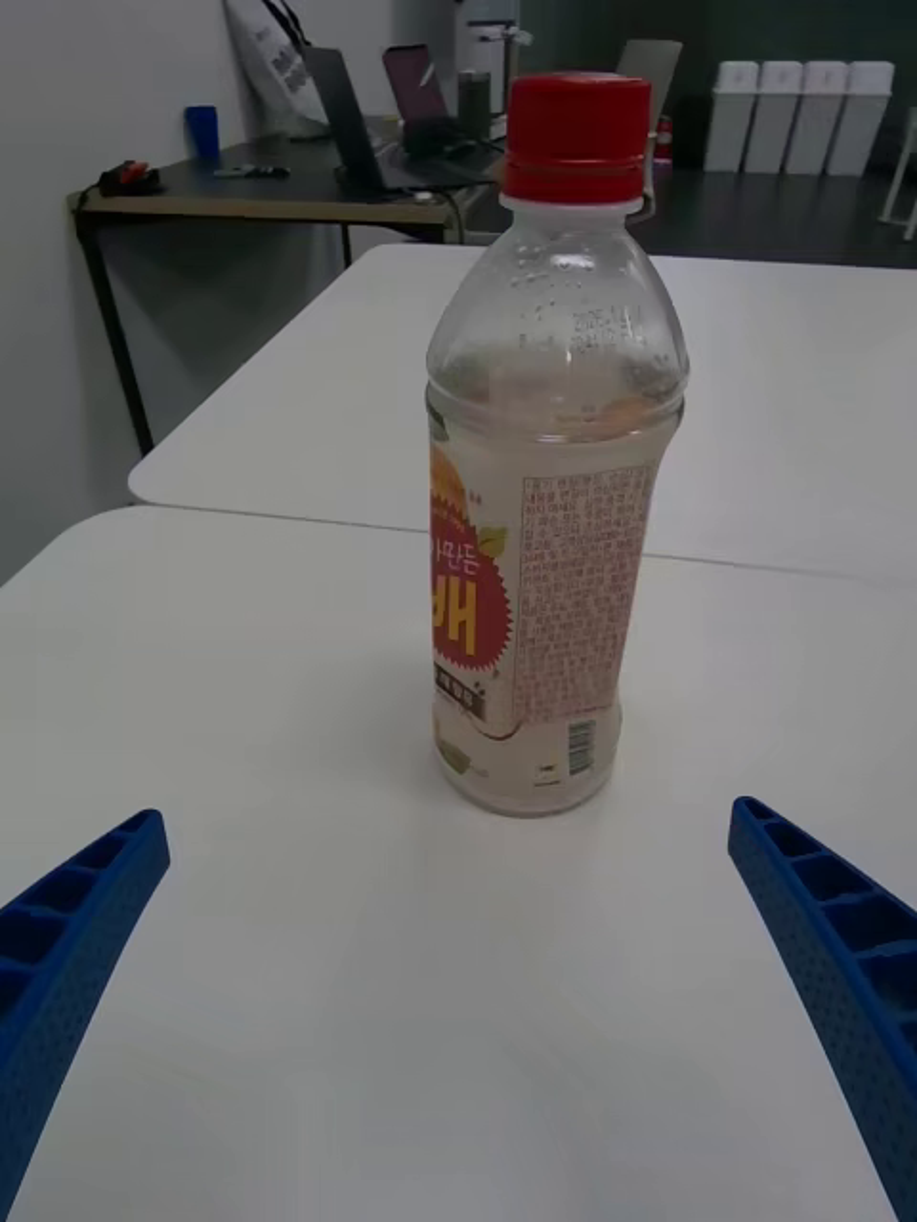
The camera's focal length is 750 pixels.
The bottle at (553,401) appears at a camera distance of 17.0 cm.
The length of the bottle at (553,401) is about 20.6 cm.
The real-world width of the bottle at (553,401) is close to 5.9 cm.
